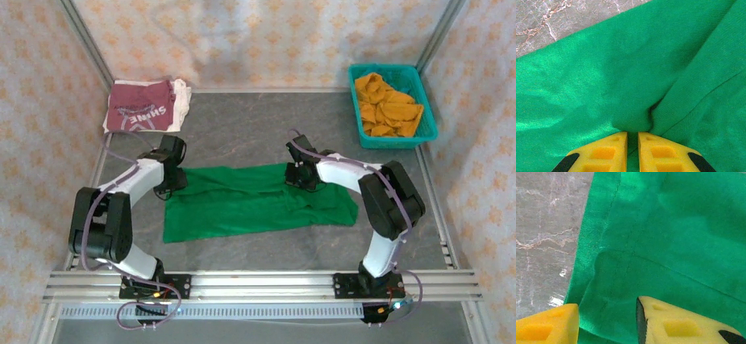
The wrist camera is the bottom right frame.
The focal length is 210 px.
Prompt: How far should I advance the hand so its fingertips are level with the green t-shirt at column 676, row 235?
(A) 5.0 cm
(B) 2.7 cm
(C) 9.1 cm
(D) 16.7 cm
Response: B

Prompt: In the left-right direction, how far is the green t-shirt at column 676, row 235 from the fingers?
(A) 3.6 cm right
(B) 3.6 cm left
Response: A

